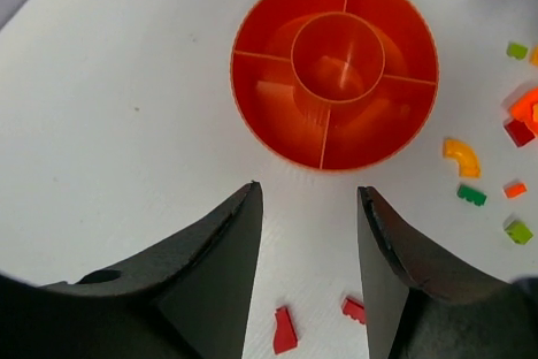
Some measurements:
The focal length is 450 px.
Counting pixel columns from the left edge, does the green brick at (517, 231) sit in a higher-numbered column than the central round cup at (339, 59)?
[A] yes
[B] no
[A]
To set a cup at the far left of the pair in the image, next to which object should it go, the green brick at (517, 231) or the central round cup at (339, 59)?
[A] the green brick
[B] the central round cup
[B]
